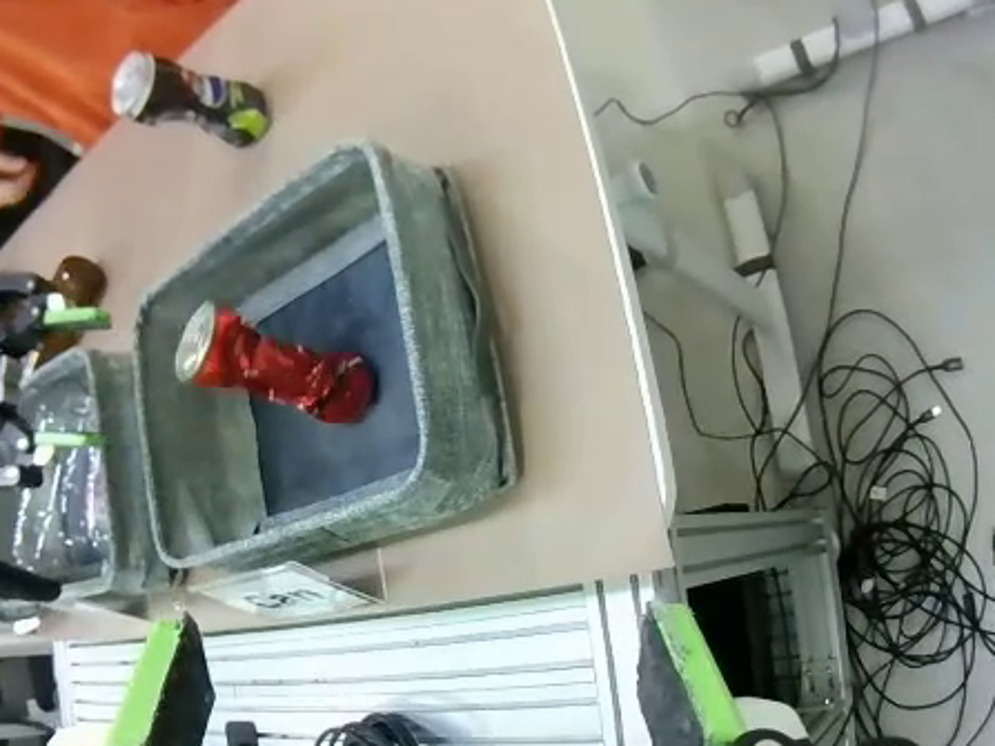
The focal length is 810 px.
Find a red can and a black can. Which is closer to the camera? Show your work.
Red can: pixel (272, 364), depth ≈ 50.7 cm
Black can: pixel (190, 96), depth ≈ 61.2 cm
Compare the depths: 50.7 < 61.2
Closer to the camera: red can
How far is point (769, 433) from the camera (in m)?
1.303
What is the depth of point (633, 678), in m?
0.561
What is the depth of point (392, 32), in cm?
57.6
